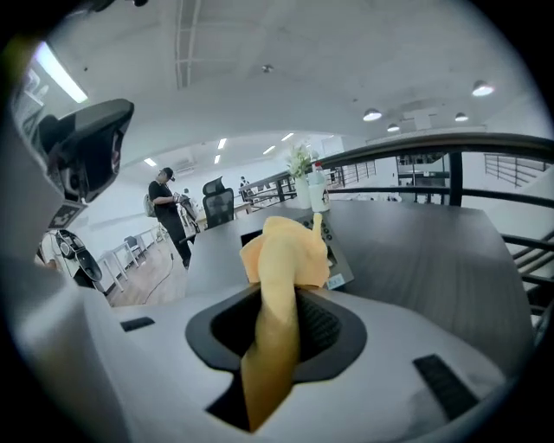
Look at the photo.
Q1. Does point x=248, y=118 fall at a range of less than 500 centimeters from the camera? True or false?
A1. True.

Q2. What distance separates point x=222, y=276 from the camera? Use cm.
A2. 30.7 centimeters.

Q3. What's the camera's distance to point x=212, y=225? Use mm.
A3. 1424 millimeters.

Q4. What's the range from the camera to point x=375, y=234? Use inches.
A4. 12.0 inches.

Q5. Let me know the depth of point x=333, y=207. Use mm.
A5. 616 millimeters.

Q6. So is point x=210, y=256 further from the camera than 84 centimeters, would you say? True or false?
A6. False.

